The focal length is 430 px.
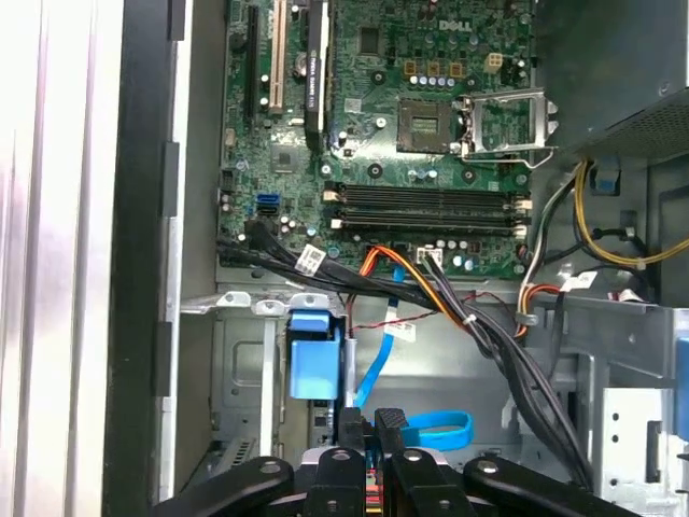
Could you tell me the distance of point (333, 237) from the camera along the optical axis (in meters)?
0.333

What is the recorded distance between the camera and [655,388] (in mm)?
203

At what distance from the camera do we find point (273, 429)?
0.640 ft

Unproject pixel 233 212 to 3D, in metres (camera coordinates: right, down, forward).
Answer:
(-0.084, -0.039, 0.330)

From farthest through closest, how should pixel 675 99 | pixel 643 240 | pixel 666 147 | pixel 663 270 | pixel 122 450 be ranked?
1. pixel 643 240
2. pixel 663 270
3. pixel 666 147
4. pixel 675 99
5. pixel 122 450

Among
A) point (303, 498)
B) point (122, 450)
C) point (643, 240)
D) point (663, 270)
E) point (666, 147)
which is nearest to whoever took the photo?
point (303, 498)

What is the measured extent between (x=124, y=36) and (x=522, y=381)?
0.264m

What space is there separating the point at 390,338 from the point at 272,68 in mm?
217

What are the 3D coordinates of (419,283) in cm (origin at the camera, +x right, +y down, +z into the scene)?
(5.2, 1.4, 28.7)

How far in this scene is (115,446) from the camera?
0.172 metres

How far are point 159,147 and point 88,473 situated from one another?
30.4cm

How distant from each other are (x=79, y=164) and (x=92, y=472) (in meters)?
0.251

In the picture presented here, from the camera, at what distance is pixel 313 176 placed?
335 millimetres

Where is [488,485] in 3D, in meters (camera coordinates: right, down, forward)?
(0.036, 0.054, 0.104)

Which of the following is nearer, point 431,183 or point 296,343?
point 296,343

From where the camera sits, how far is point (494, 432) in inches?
13.93

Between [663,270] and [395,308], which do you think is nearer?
[395,308]

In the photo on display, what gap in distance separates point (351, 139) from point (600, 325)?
216 mm

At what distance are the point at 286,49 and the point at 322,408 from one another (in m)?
0.271

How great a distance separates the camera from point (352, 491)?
0.095m

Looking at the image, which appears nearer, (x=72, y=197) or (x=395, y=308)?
(x=395, y=308)

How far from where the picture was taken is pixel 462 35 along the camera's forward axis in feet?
1.119

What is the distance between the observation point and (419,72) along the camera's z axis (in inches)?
13.36
